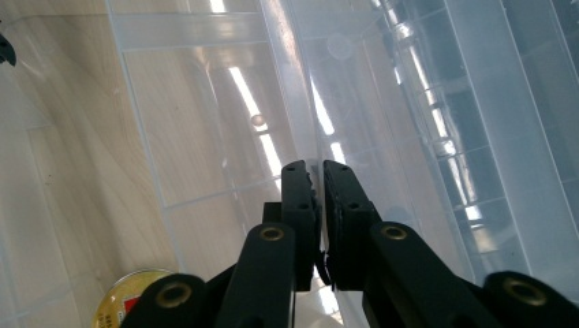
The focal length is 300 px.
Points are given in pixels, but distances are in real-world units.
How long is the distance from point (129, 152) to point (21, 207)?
0.270ft

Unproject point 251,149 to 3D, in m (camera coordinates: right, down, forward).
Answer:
(-0.037, -0.014, 0.299)

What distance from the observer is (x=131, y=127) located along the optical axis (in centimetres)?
25.9

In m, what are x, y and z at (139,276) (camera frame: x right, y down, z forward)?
(-0.113, 0.086, 0.224)

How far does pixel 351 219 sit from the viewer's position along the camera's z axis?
3.05 inches

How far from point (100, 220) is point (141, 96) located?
0.368 ft

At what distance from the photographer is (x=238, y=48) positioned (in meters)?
0.31

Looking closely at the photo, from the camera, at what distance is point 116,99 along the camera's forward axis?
0.26 m

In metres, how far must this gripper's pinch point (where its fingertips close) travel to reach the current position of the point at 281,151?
0.20

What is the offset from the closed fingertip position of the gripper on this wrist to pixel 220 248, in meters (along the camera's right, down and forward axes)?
(-0.071, 0.070, 0.159)

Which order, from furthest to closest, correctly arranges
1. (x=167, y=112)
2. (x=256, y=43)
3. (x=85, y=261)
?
1. (x=256, y=43)
2. (x=167, y=112)
3. (x=85, y=261)

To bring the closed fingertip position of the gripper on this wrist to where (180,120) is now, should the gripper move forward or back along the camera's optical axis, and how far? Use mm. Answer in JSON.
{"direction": "forward", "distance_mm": 164}

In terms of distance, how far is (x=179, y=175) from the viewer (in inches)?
10.53

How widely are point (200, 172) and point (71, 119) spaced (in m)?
0.11

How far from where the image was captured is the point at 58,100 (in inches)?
9.46

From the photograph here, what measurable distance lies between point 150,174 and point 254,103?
12.2 cm

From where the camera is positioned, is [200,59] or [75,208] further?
[200,59]

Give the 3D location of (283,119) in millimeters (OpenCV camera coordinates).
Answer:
(-6, -48, 319)

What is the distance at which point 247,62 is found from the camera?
315 mm

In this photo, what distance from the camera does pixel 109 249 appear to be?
0.777 ft

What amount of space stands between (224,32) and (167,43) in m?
0.06

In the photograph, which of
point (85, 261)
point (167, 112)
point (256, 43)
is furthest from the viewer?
point (256, 43)

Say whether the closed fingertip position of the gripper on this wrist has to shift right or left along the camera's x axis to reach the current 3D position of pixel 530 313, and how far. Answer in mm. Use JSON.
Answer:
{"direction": "right", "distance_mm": 33}

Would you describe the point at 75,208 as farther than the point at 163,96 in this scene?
No

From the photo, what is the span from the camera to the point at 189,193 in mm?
268

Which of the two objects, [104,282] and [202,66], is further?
[202,66]

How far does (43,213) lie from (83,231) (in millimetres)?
31
